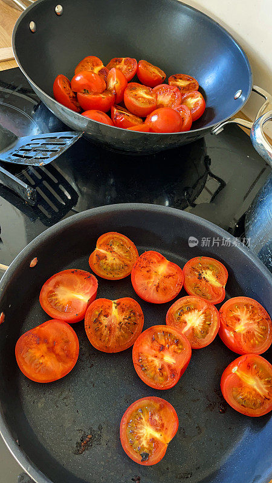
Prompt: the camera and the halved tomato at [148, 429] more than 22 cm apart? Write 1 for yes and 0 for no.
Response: 1

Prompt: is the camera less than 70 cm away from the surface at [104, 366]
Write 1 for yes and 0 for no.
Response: 1

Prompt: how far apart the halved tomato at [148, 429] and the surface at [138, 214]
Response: approximately 21.0 cm

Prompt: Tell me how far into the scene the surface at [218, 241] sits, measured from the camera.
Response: approximately 56.1 cm

